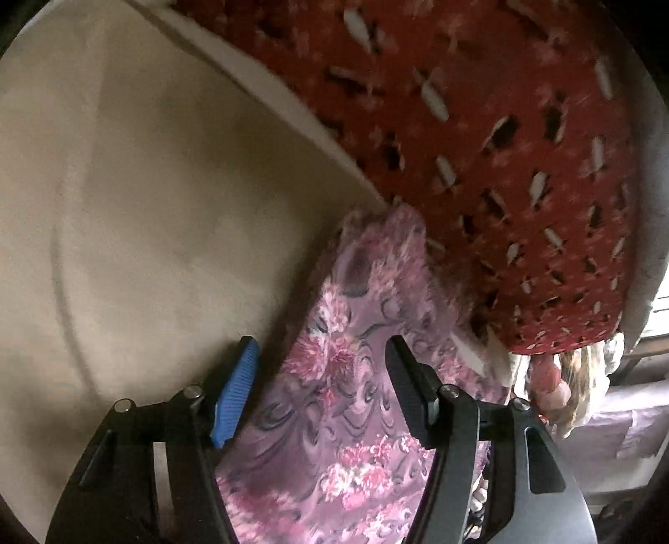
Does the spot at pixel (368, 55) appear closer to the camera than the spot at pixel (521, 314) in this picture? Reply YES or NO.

YES.

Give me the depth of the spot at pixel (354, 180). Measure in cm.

Depth: 18.4 cm.

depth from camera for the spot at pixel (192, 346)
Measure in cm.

9.9 cm.

